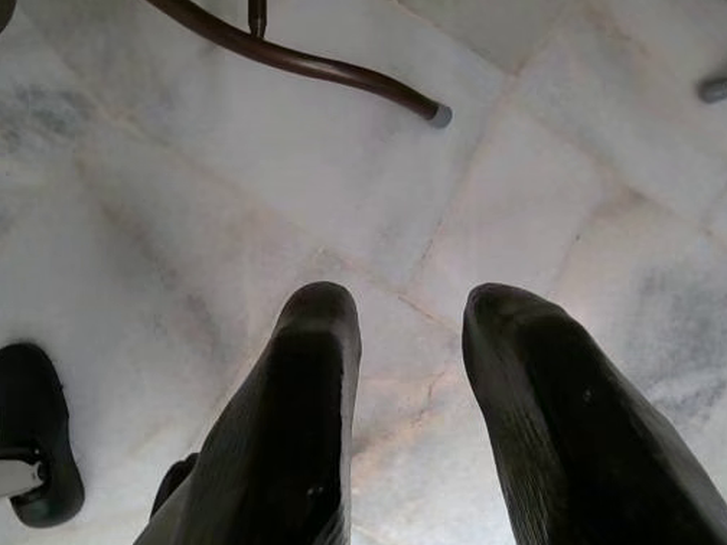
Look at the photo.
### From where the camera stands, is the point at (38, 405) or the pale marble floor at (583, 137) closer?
the point at (38, 405)

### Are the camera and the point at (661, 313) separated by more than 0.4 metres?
yes

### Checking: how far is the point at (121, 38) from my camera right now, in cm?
roughly 68.4 centimetres

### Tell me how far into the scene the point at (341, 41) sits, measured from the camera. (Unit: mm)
roughly 701 millimetres

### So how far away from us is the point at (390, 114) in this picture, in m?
roughly 0.695 metres

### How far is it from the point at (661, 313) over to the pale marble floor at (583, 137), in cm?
roughly 22.8 centimetres

